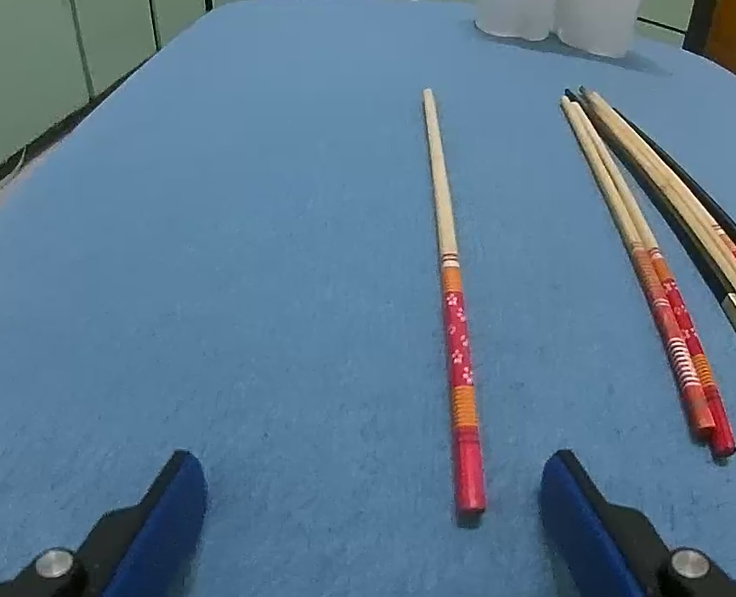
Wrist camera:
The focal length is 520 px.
<question>Which object lies further away from the lens, the surface at (671,566) or the blue cloth-covered table near (169,298)?
(a) the surface at (671,566)
(b) the blue cloth-covered table near (169,298)</question>
<answer>(b) the blue cloth-covered table near (169,298)</answer>
<question>What's the distance from my viewpoint to the lone chopstick near (451,298)?
(a) 16.2 cm
(b) 9.2 cm
(c) 5.2 cm
(d) 2.9 cm</question>
<answer>(a) 16.2 cm</answer>
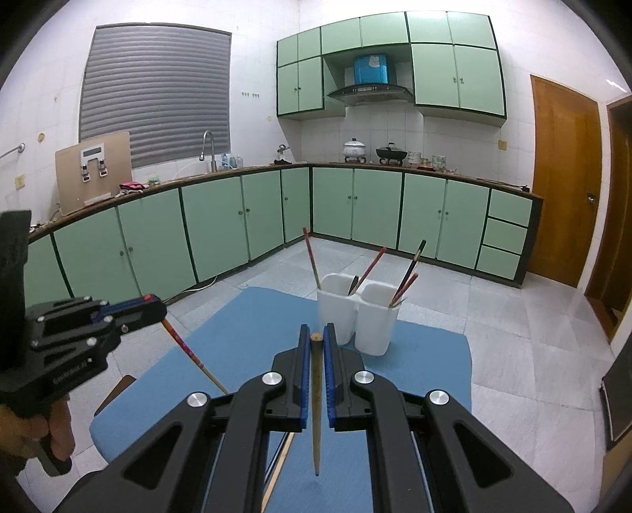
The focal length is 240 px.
<question>Which object lies further away from the lens, the surface at (374,412) or the blue mat near (252,336)?
(a) the blue mat near (252,336)
(b) the surface at (374,412)</question>
<answer>(a) the blue mat near (252,336)</answer>
<question>What's the distance from my viewpoint to the white two-compartment holder near (362,315)?
(a) 40.0 cm
(b) 26.8 cm</question>
<answer>(a) 40.0 cm</answer>
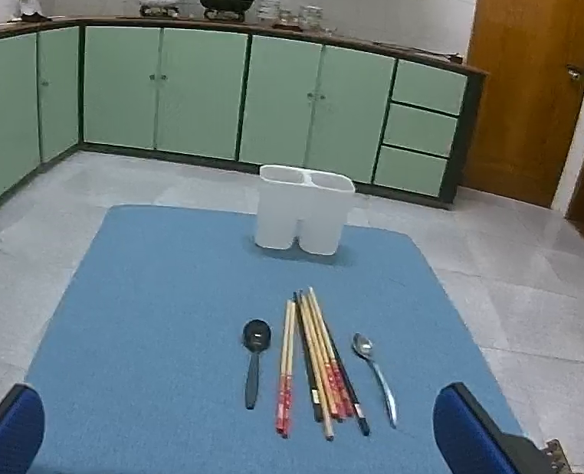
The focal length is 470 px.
<question>Which object lies further away from the lens, the black spoon near (254,364) or the white two-compartment holder near (304,208)?
(a) the white two-compartment holder
(b) the black spoon</question>
<answer>(a) the white two-compartment holder</answer>
<question>What's the distance from my viewpoint to the blue cloth near (176,295)?
(a) 22.6 cm
(b) 37.4 cm
(c) 13.6 cm
(d) 62.0 cm</question>
<answer>(d) 62.0 cm</answer>
